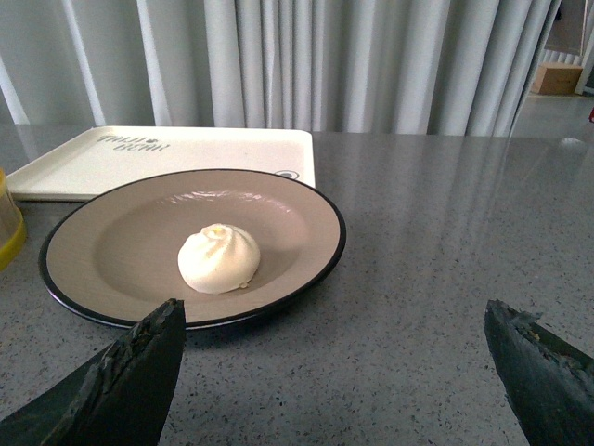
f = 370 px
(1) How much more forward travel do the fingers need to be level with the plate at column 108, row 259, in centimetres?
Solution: 15.5 centimetres
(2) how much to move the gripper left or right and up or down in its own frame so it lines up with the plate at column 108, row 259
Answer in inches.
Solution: 6.0 inches left, then 3.6 inches down
